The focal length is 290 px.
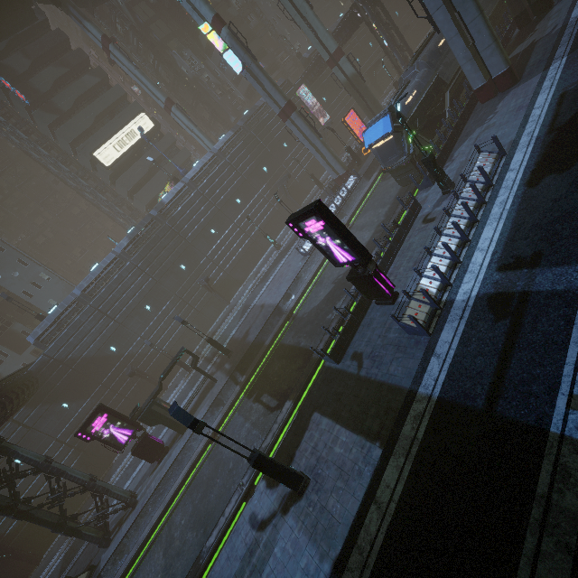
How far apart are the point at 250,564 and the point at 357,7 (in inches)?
1979

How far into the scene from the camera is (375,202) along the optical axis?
2591 centimetres

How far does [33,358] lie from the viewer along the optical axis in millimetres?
38781

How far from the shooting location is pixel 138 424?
21.0 meters

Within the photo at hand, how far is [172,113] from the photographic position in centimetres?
3934

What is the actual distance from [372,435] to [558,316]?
6590mm

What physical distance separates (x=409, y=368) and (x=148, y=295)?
30622 millimetres

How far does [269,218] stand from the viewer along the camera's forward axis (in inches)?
1612

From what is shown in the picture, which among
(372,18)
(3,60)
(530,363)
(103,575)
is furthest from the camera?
(3,60)

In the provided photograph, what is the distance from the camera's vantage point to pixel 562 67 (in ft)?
51.9

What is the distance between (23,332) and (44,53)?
38.1m

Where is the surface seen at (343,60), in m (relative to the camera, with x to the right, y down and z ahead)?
(6.19, -25.82, 32.72)

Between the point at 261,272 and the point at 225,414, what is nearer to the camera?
the point at 225,414

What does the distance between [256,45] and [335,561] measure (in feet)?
225

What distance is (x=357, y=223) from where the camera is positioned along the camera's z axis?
25906 mm

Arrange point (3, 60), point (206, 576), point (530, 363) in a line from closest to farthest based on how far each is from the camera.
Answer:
point (530, 363) < point (206, 576) < point (3, 60)

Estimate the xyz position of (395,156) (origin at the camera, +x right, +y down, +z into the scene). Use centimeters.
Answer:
(743, -926, 2023)

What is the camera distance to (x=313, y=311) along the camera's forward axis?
69.9 feet

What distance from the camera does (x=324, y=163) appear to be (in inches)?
1259

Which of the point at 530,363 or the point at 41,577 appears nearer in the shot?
the point at 530,363

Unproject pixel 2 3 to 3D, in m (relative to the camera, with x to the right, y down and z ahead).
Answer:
(-33.52, -33.41, 33.78)

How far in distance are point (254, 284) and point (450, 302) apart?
25.3 meters

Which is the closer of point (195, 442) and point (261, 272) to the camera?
point (195, 442)
